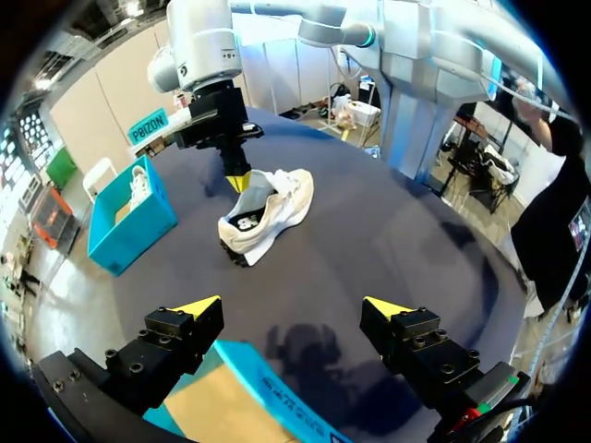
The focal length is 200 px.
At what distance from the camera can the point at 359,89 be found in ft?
7.03

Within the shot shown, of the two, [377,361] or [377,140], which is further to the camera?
[377,140]

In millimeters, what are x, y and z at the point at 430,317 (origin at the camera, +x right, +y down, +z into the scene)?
(58, 38, 60)

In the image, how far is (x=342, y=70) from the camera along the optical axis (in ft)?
7.40

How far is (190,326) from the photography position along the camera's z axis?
0.06 meters

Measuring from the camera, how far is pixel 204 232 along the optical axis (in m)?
0.49

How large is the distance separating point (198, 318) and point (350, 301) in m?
0.34

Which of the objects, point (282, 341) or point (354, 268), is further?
point (354, 268)

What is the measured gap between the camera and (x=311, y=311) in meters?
0.35

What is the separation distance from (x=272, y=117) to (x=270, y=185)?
0.64 m

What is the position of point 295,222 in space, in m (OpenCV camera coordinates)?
(0.004, -0.008, 0.463)

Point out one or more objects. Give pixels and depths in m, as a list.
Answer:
- shoe [267,211]: 0.379 m

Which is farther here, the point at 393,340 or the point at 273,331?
the point at 273,331

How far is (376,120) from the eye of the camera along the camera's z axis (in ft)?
7.03

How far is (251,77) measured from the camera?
1.77 meters

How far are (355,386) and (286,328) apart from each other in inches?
7.12

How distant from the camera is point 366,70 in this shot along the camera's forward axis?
1.933ft

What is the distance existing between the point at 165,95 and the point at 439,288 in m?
2.59
